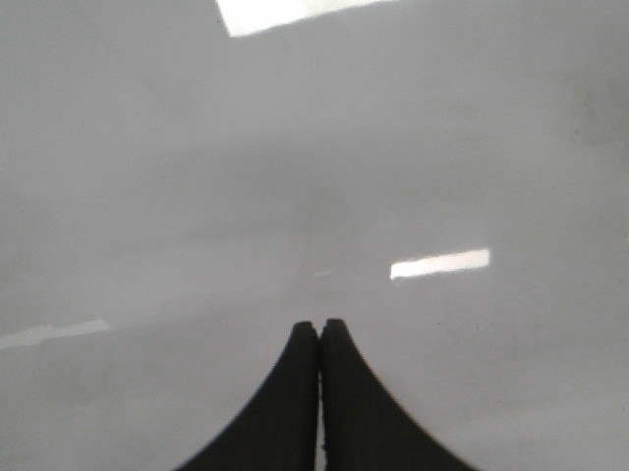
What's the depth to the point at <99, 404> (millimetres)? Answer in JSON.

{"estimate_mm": 194}

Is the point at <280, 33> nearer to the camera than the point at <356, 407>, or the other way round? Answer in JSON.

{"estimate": "point at <356, 407>"}

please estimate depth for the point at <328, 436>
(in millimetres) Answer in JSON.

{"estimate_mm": 72}

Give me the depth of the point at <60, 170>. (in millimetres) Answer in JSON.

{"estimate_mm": 197}

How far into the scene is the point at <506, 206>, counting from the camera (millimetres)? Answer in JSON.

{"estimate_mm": 179}

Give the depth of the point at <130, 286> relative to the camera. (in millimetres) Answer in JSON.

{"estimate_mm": 194}

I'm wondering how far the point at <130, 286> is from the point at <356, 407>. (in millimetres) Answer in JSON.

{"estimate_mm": 143}

